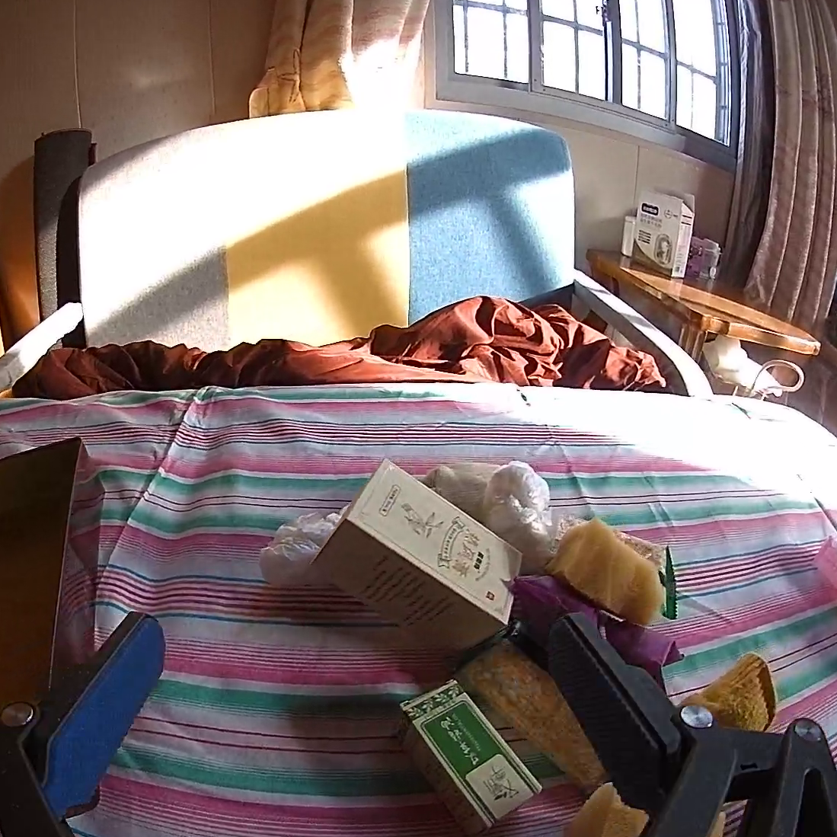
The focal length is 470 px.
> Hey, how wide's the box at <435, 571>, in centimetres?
Looks like 7 cm.
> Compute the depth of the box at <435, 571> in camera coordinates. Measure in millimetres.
Approximately 220 mm.
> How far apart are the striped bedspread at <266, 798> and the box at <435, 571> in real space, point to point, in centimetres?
The distance is about 14 cm.
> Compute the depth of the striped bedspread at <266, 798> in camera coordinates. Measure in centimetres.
It's about 18 cm away.
